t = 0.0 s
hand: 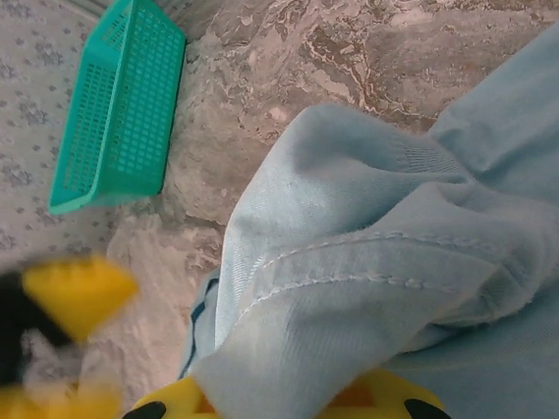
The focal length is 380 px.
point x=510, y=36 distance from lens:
0.246 m
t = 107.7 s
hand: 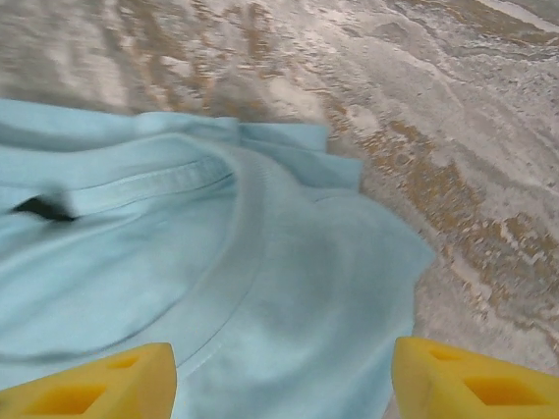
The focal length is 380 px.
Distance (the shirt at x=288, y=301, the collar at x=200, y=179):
0.062 m
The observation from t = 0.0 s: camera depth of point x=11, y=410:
0.151 m
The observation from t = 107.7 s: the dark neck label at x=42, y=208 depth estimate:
0.163 m
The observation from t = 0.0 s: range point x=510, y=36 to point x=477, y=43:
0.020 m
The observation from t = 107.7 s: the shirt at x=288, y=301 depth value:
0.149 m
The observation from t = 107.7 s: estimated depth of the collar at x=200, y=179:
0.161 m
